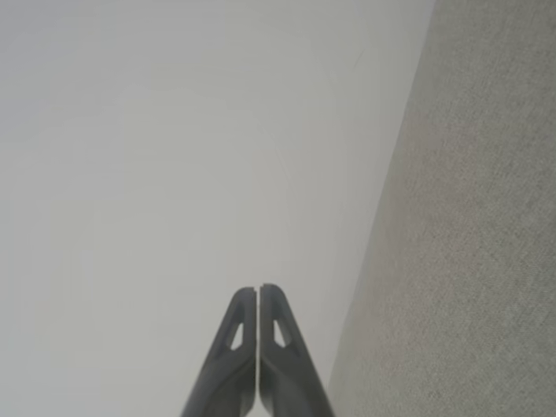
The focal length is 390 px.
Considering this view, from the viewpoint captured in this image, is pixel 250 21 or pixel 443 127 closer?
pixel 443 127

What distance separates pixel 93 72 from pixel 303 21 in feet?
0.934

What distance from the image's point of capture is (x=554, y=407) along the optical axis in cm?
17.2

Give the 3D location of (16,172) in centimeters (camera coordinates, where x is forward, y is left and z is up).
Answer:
(52.6, 37.1, 5.2)

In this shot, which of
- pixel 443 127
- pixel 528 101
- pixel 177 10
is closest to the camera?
pixel 528 101

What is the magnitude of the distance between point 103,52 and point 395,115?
413 millimetres

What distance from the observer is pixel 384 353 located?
0.365 m

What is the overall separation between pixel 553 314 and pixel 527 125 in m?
0.095

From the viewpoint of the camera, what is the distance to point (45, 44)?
1.565ft

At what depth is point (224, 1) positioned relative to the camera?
50.5 cm

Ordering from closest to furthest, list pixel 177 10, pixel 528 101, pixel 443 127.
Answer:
1. pixel 528 101
2. pixel 443 127
3. pixel 177 10

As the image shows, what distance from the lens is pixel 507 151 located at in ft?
0.724

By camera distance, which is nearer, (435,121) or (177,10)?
(435,121)

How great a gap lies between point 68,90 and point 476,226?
502 millimetres

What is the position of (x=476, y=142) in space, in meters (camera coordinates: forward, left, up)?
(0.251, -0.123, 0.041)

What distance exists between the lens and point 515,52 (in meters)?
0.223

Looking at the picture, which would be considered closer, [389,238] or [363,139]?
[389,238]

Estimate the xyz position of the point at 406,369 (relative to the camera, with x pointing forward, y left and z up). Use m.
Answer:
(0.316, -0.105, -0.131)

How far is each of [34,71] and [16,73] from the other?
24 millimetres

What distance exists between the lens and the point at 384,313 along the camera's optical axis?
0.380 meters

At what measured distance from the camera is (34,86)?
49.3 centimetres

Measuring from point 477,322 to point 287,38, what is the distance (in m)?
0.432

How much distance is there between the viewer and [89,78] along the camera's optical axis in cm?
49.6
